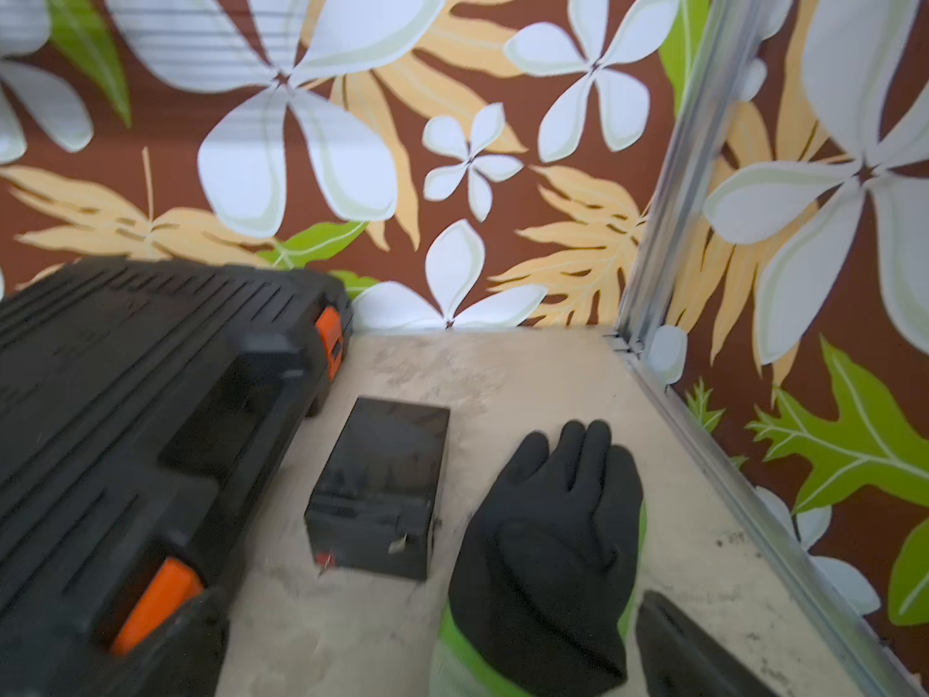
### Does the small black box measure less than 0.05 m from side to side?
no

### At what distance from the camera does the small black box appear? Report lengths in m. Round it. Just the number.
0.24

### Range to the big black case? Report lengths in m. Round it. Just the number.
0.22

### Need depth of the black glove from the camera. Report lengths in m. Round it. Just the number.
0.24

